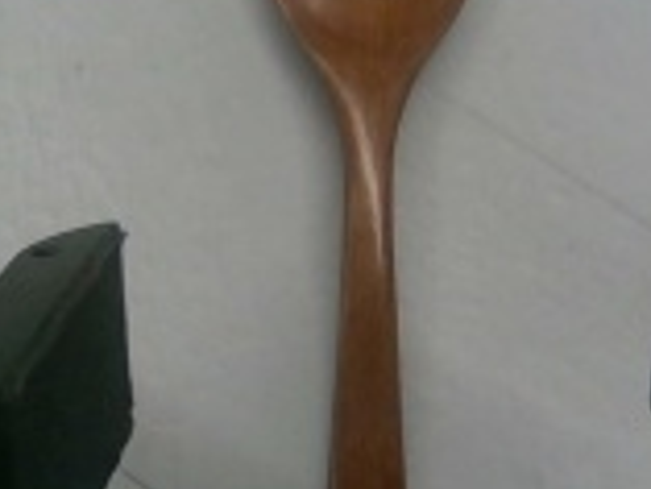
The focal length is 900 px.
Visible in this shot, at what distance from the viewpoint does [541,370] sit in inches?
6.71

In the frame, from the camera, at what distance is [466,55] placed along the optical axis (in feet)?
0.58

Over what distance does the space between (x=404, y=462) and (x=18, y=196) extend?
3.51 inches

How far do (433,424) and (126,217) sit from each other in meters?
0.07

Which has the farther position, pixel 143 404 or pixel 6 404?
pixel 143 404

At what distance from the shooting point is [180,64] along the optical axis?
0.583 feet

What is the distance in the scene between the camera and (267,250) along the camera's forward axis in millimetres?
173

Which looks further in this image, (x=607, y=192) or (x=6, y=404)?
(x=607, y=192)

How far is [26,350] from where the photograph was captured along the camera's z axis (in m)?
0.07

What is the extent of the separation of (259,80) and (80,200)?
0.04 metres

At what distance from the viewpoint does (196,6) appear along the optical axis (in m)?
0.18

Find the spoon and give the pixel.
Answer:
(371, 238)

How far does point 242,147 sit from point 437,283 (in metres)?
0.05

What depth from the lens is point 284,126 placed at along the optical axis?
0.18 metres

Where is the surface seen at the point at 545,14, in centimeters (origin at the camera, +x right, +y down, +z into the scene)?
(4.4, -4.6, 17.9)

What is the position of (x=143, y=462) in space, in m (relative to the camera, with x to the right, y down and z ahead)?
(-0.034, 0.041, 0.168)

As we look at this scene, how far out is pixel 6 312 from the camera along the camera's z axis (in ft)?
0.27
